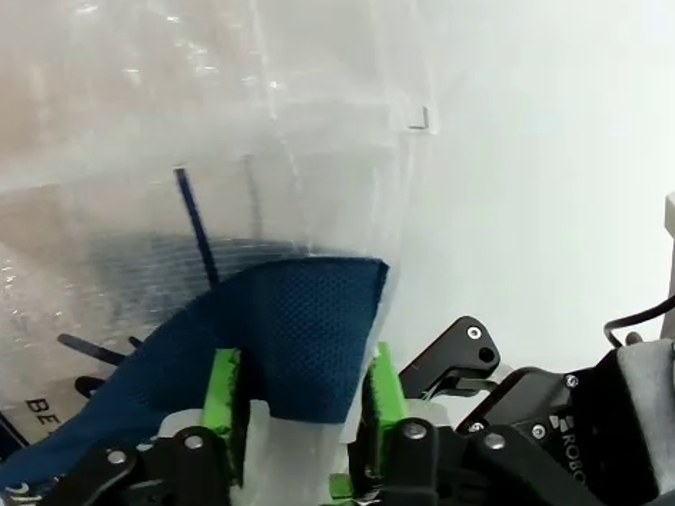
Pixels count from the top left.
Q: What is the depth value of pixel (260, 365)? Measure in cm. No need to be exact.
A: 14
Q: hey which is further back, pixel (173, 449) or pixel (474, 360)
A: pixel (474, 360)
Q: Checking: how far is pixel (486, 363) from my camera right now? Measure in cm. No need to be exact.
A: 18
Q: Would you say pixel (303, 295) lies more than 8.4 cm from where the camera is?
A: yes
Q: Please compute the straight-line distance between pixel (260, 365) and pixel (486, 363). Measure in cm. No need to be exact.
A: 9
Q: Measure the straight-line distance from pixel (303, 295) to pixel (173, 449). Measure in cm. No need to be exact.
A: 5
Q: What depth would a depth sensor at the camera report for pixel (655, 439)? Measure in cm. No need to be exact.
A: 12
